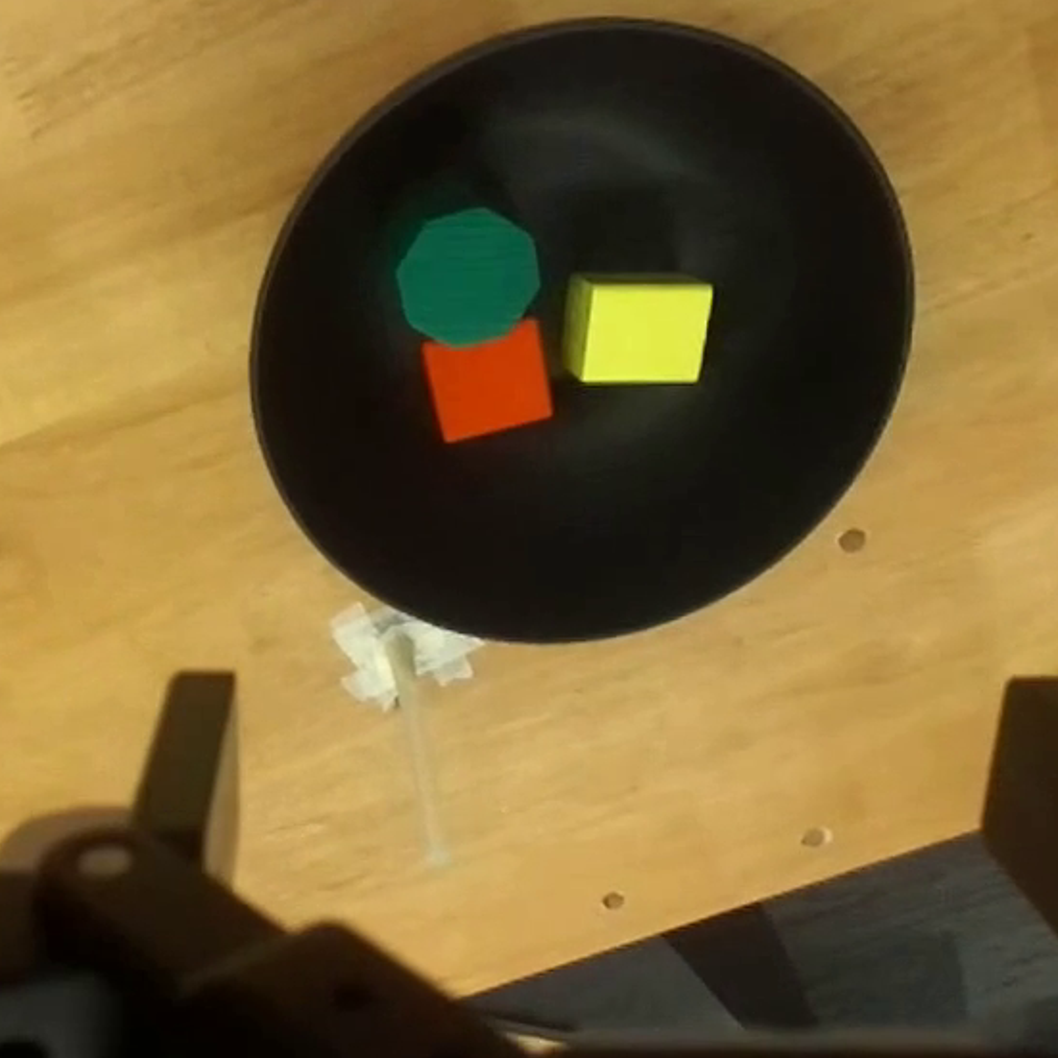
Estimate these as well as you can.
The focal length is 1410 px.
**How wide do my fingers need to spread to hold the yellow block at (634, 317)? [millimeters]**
39 millimetres

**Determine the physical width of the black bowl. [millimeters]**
174 millimetres

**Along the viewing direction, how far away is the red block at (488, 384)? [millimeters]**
403 millimetres

